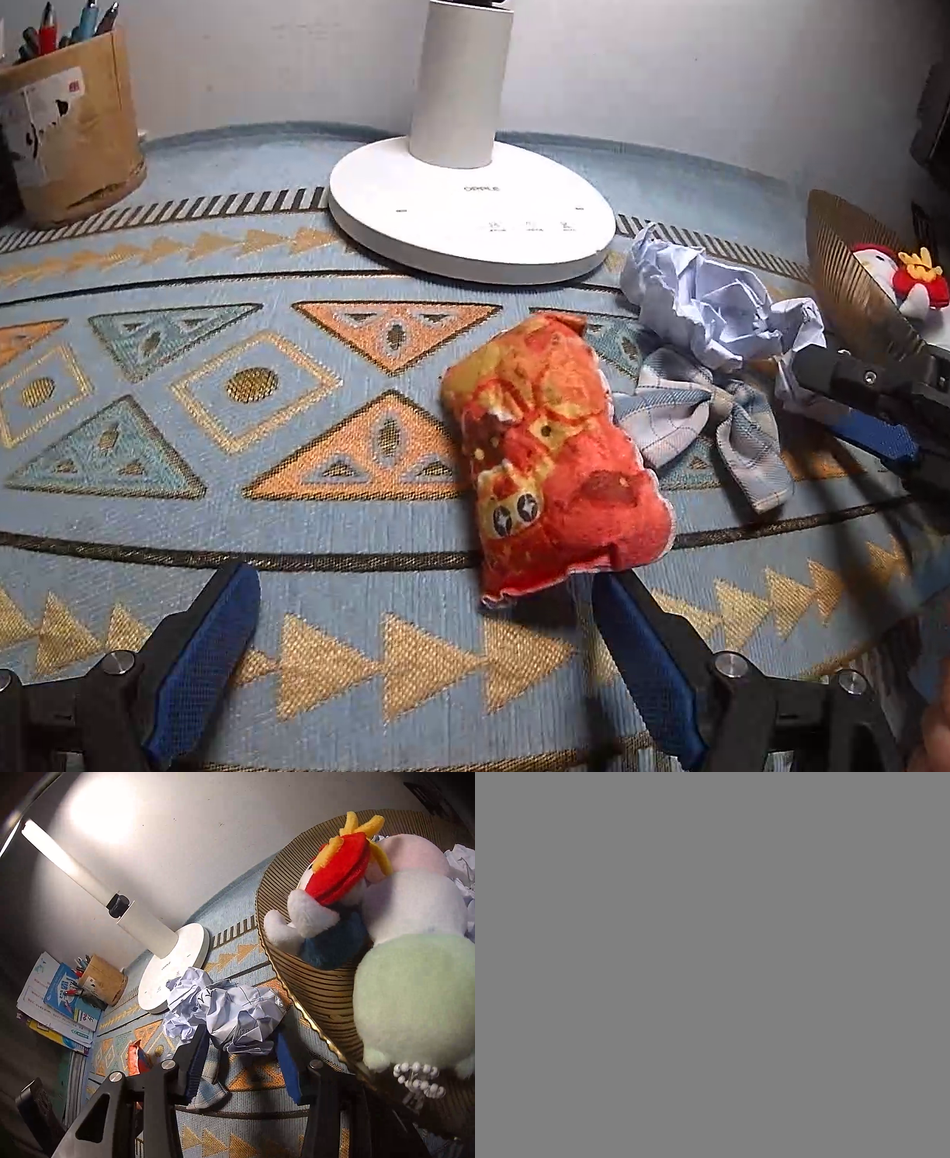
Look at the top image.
> Which object has the greater depth, the patterned mat seen at (132, 414) or the checked cloth seen at (706, 414)?
checked cloth
> which is deeper the spot at (648, 404) or the snack-print pouch seen at (547, 452)
spot at (648, 404)
> How far is the spot at (658, 94) from me, looking through this camera? In cm, please. No need to be exact. Just the number.
30
